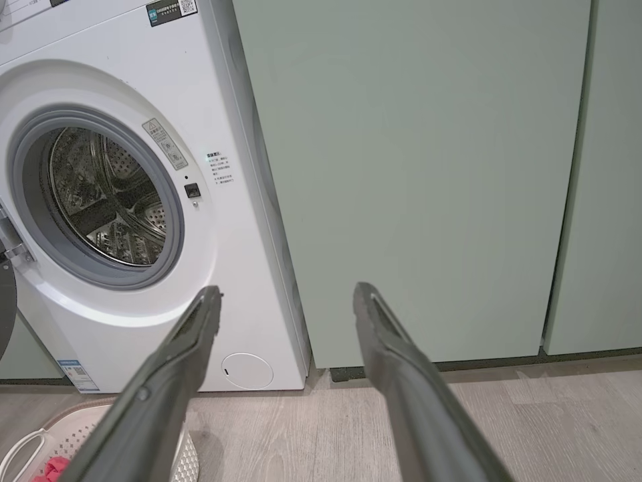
**Question:** Of the spot at (53, 185) and the spot at (195, 360), which lies nearer to the camera? Use a full sentence.
**Answer:** Depth-wise, of the spot at (53, 185) and the spot at (195, 360), the nearer is the spot at (195, 360).

**Question:** How much distance separates the camera from the spot at (296, 25) (cm)? Use a full sentence.
**Answer:** The spot at (296, 25) appears at a camera distance of 39.6 centimetres.

**Question:** Work out which of the spot at (414, 82) and the spot at (245, 265) is closer to the camera. Use a full sentence.
**Answer:** Out of the spot at (414, 82) and the spot at (245, 265), closest to the camera is the spot at (414, 82).

**Question:** Let me know the depth of the spot at (175, 270). I need it in cm. Use a full sentence.
**Answer:** The spot at (175, 270) appears at a camera distance of 58.6 centimetres.

**Question:** Using depth, how far is the spot at (296, 25) from the spot at (175, 270) (cm)? Use a full sentence.
**Answer:** The actual distance between the spot at (296, 25) and the spot at (175, 270) is close to 44.6 centimetres.

**Question:** Camera-to-spot at (382, 257) range (cm)? Use a full sentence.
**Answer:** From the lens, the spot at (382, 257) is about 53.9 centimetres away.

**Question:** What is the Euclidean distance between the spot at (195, 360) and the spot at (414, 82) (cm)? Use a full sentence.
**Answer:** The estimated distance from the spot at (414, 82) to the spot at (195, 360) is 44.4 centimetres.

